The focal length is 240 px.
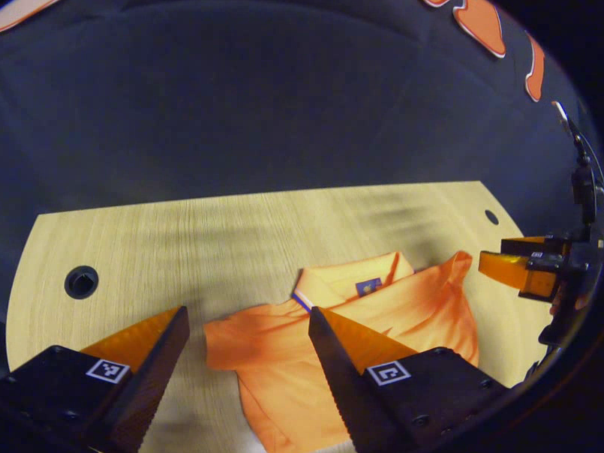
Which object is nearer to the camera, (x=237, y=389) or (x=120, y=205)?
(x=237, y=389)

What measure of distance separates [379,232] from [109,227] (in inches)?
16.27

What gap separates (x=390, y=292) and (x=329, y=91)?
0.281 meters

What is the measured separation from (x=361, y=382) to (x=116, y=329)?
10.63 inches

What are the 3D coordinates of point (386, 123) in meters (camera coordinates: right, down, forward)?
(0.116, -0.145, 0.270)

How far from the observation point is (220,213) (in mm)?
326

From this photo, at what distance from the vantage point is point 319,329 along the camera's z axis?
13.4 centimetres

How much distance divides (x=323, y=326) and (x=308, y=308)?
142 mm

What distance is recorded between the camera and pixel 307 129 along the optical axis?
0.252 metres

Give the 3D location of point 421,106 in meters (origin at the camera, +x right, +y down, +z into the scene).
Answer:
(0.169, -0.171, 0.251)

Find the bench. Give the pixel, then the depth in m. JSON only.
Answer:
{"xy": [189, 241], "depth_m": 0.290}

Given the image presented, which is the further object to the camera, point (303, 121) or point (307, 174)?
point (307, 174)

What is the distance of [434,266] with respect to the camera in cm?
34.1

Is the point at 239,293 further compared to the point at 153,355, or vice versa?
the point at 239,293

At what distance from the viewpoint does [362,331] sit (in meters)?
0.119

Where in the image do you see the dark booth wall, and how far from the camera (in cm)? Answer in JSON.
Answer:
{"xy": [219, 105], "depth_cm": 19.1}

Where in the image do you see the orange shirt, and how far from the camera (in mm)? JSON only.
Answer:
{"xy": [291, 372], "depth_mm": 211}

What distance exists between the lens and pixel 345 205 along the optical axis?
387 millimetres

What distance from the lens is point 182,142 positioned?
0.219 metres

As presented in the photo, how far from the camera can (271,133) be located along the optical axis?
9.61 inches
